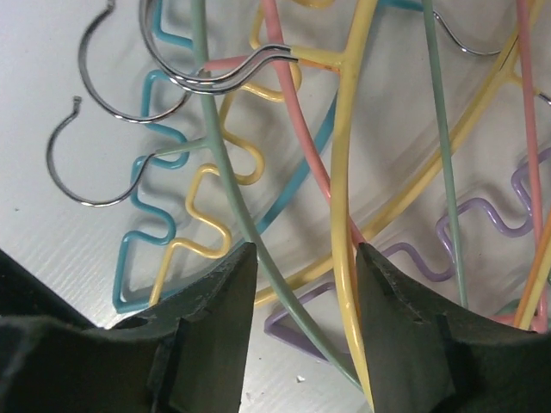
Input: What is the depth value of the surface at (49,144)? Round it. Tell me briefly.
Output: Looks like 23 cm.
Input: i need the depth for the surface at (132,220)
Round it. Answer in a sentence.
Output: I'd say 24 cm.
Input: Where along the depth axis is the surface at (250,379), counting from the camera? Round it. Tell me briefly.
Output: 25 cm, roughly.
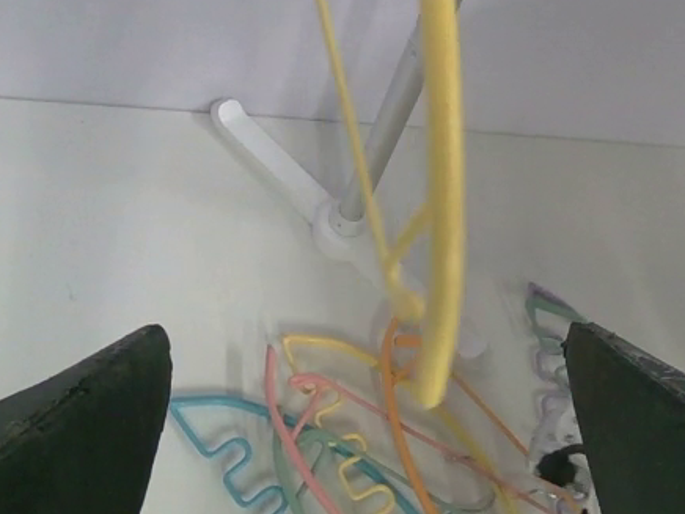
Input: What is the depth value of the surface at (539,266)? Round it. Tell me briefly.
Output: Looks like 71 cm.
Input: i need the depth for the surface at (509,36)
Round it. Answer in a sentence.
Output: I'd say 67 cm.
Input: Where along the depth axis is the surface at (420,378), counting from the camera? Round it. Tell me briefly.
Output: 23 cm, roughly.
